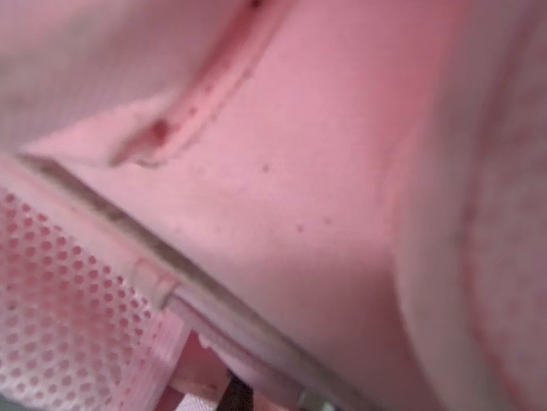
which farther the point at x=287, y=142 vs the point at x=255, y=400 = point at x=255, y=400
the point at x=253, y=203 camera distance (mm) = 60
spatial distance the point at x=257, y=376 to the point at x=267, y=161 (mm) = 59
